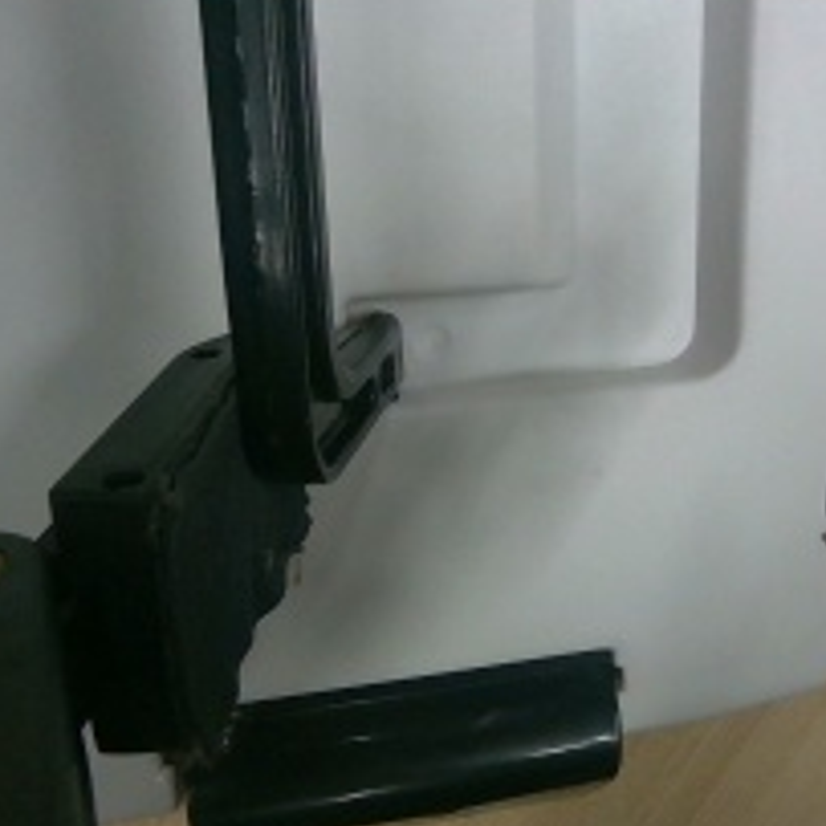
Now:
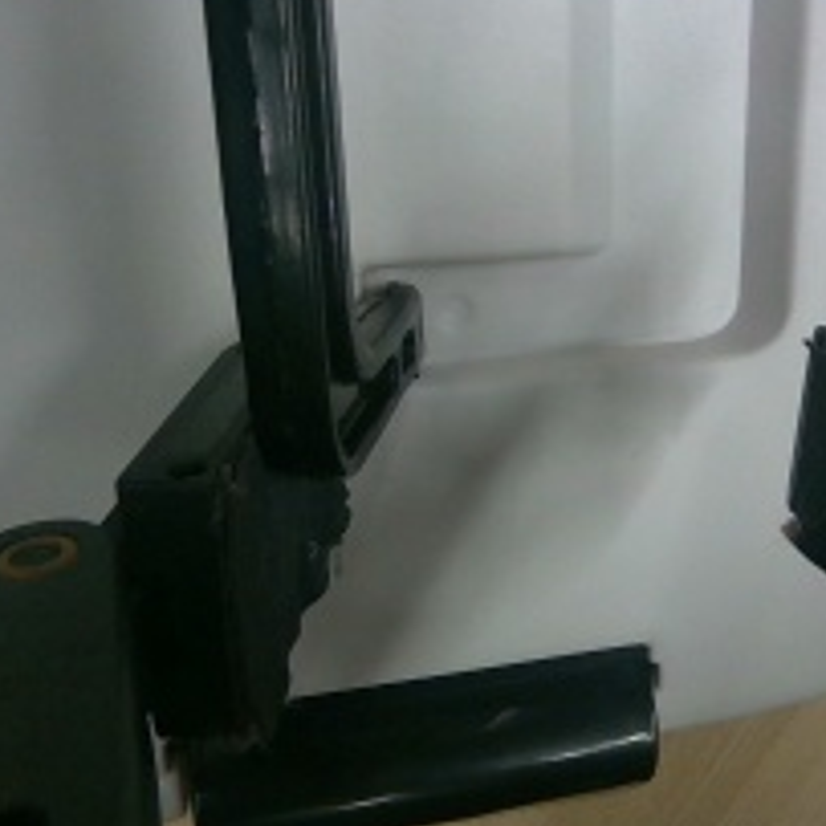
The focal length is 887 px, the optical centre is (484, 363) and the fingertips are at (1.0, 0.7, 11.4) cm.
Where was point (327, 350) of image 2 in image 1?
[310, 373]
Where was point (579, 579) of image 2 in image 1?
[549, 588]
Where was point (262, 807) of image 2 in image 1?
[255, 799]
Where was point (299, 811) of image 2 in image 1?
[291, 803]
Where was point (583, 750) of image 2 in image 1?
[551, 745]
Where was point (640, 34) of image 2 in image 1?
[600, 59]
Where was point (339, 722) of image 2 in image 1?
[312, 722]
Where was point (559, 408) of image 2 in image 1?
[529, 429]
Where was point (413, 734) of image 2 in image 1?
[391, 731]
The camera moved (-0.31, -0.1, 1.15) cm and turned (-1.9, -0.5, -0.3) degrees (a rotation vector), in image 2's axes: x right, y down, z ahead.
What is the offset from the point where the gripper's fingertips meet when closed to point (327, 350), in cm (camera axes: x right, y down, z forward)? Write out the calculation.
Same point in image 1: (310, 373)
Lens distortion: small
With the camera's turn undone = (310, 373) rotated by (1.9, 0.5, 0.3) degrees = (318, 343)
Parallax in x = 318 - 327 = -9 px, too small to triangulate
Depth ≈ 7.5 cm
Right of the camera = (x - centre x) · depth / focal length = (327 - 484) · 7.5 / 887 = -1.3 cm
Down from the camera = (y - centre y) · depth / focal length = (350 - 363) · 7.5 / 887 = -0.1 cm
From the fingertips = (right, down, depth) - fingertips = (-1.3, -0.1, 7.5) - (1.0, 0.7, 11.4) = (-2.3, -0.8, -3.9) cm
Is that point where the fingertips would close? no
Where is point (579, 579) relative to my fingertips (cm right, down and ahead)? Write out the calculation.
Same point in image 1: (549, 588)
Lens distortion: small
With the camera's turn undone = (549, 588) rotated by (1.9, 0.5, 0.3) degrees = (555, 557)
Parallax in x = 555 - 579 = -24 px
Pixels from centre = 555 - 484 = 71 px
Depth = (focal length · move right - pixels from centre · move ahead) / parallax = (887 · (-0.31) - 71 · 1.15) / (-24) = (-274.97 - 81.65) / (-24) = -356.62 / (-24) = 14.9 cm
Right of the camera = (x - centre x) · depth / focal length = (579 - 484) · 14.9 / 887 = 1.6 cm
Down from the camera = (y - centre y) · depth / focal length = (579 - 363) · 14.9 / 887 = 3.6 cm
From the fingertips = (right, down, depth) - fingertips = (1.6, 3.6, 14.9) - (1.0, 0.7, 11.4) = (0.6, 2.9, 3.5) cm
Is that point where the fingertips would close? no
